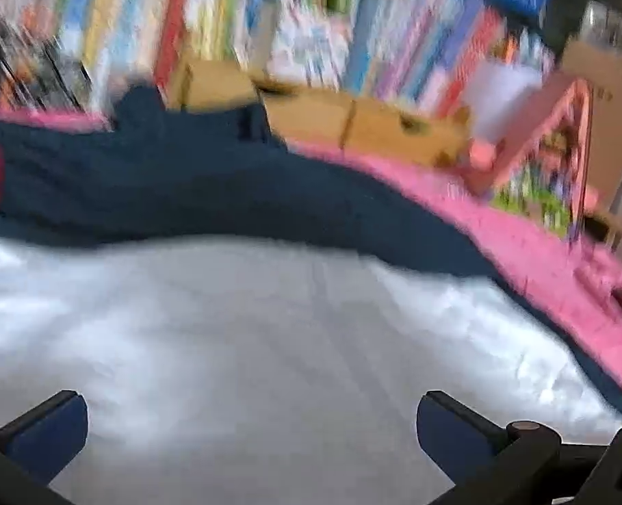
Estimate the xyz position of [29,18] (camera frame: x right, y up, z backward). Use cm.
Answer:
(-29.7, 26.0, -45.4)

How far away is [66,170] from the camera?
0.30m

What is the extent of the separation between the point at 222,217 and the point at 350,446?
0.604 feet

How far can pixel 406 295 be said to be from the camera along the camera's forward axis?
0.35 meters

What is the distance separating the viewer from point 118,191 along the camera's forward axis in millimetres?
314

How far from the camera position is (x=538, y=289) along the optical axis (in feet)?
1.65

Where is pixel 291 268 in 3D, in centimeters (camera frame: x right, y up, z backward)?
(-1.3, -1.0, -32.6)

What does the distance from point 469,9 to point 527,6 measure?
0.11 m

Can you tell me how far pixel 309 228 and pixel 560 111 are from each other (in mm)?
468

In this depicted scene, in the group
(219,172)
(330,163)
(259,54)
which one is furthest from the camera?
(259,54)

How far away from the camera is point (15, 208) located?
0.858 feet

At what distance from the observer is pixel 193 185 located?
14.58 inches

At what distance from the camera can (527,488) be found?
7.2 cm

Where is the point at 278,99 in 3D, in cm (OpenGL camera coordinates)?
(-3.8, 19.2, -62.6)

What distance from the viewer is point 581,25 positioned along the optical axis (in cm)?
77.5

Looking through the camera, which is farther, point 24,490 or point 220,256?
point 220,256

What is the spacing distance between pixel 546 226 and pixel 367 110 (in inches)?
12.37

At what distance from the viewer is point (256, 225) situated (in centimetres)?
34.9

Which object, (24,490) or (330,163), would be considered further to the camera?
(330,163)

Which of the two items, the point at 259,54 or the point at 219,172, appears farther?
the point at 259,54

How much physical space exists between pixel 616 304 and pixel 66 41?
712 mm

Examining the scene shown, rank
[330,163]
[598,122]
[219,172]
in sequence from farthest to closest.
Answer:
[598,122]
[330,163]
[219,172]

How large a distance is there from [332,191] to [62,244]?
24.4 centimetres
